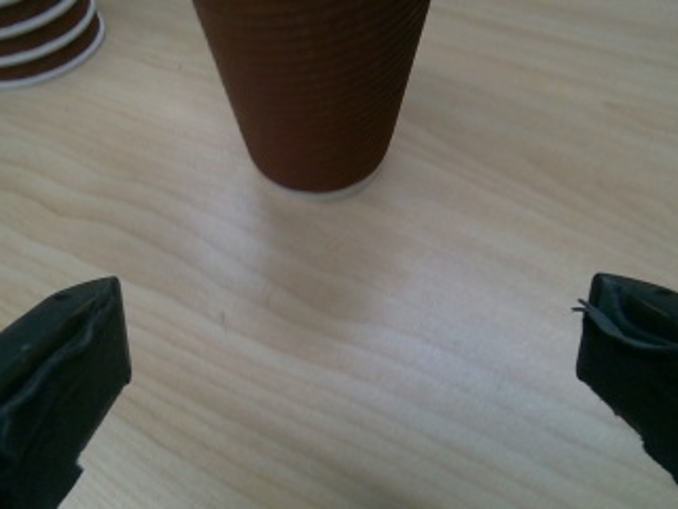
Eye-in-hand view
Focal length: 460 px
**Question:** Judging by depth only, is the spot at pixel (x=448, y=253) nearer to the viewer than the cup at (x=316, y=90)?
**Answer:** no

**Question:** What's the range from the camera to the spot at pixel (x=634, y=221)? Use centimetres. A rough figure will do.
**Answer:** 20 centimetres

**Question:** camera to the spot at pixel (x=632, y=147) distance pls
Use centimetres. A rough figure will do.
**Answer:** 22 centimetres

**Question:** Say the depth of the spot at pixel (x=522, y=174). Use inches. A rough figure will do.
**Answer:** 8 inches

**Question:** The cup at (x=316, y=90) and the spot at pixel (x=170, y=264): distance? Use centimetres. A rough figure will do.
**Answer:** 9 centimetres

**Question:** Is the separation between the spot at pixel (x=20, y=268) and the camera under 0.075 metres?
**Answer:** no

